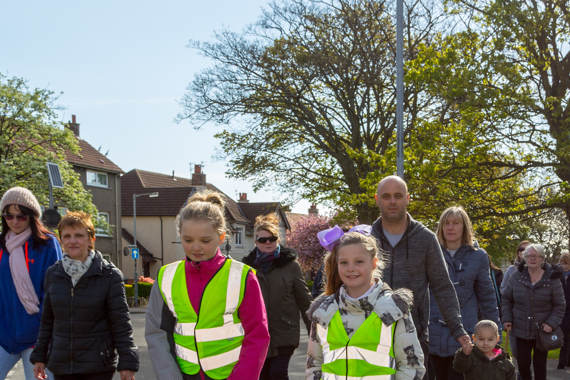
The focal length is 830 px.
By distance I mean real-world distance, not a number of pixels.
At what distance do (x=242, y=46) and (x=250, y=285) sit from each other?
27975 mm

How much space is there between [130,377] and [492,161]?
55.5 feet

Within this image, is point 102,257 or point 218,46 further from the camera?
point 218,46

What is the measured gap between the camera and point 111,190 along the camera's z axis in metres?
59.4

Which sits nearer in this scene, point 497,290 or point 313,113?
point 497,290

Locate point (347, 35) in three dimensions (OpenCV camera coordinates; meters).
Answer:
(2.27, -5.55, 30.66)

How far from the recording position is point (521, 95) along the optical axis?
1977 centimetres

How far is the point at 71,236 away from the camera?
5.11 metres

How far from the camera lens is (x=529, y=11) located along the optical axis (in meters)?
19.9

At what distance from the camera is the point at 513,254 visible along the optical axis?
37.5 m

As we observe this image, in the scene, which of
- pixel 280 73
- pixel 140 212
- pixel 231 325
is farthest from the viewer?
pixel 140 212

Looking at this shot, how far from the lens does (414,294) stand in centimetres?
558

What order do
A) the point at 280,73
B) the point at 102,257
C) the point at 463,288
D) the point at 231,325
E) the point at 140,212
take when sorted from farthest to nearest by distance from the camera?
the point at 140,212, the point at 280,73, the point at 463,288, the point at 102,257, the point at 231,325

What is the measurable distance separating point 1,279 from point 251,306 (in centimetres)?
250

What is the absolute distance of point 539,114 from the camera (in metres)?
20.2

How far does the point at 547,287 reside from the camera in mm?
8398

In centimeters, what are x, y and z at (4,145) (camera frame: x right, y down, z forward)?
(-1184, -186, 3500)

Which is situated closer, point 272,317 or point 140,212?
point 272,317

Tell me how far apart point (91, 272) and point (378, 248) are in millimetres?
1826

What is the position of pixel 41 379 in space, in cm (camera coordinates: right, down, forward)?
(-161, 125, 536)

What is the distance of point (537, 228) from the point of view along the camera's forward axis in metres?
35.4

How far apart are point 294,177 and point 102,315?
93.0 ft

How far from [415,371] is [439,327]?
8.01 ft
